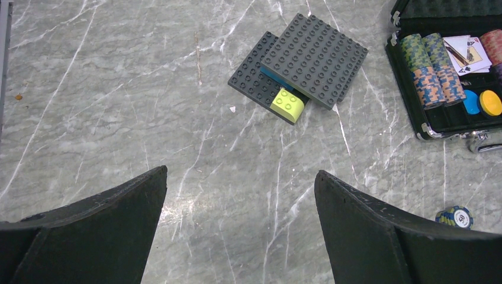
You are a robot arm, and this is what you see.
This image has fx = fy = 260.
Measure the width of the yellow-green brick seen at 288,106 from the image. Tell me briefly. -> 4.6 cm, roughly.
Along the viewing direction, how far away is the yellow-green brick seen at 288,106? Tell me briefly. -> It's roughly 39.6 cm from the lens.
Guess how far the blue disc seen at 471,100 is from the lens. Tell me briefly. -> Around 47.4 cm.
